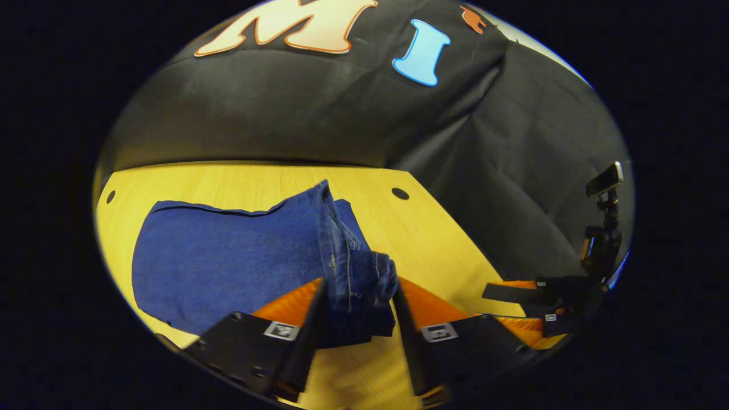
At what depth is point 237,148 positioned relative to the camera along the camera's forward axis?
11.91 inches

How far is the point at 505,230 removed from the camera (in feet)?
1.580

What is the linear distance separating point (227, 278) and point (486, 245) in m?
0.722

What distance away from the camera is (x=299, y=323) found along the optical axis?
76 millimetres

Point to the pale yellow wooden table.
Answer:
(433, 239)

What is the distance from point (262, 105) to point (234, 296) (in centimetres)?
36.5

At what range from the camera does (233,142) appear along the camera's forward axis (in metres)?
0.286

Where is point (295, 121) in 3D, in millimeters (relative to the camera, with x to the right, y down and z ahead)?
(-143, -203, 318)

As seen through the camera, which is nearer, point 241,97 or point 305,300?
point 305,300

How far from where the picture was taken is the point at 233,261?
178mm

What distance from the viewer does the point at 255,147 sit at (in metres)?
0.322

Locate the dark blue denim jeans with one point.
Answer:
(228, 262)

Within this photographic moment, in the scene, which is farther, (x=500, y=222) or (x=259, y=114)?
(x=500, y=222)

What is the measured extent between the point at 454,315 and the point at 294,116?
1.358 feet

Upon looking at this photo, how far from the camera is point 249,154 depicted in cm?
32.8

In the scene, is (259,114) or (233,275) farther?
(259,114)

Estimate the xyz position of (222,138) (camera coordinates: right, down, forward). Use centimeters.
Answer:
(-29.7, -16.3, 26.3)

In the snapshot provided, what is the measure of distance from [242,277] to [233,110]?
0.335 meters

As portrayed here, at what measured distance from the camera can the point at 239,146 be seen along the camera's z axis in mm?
300
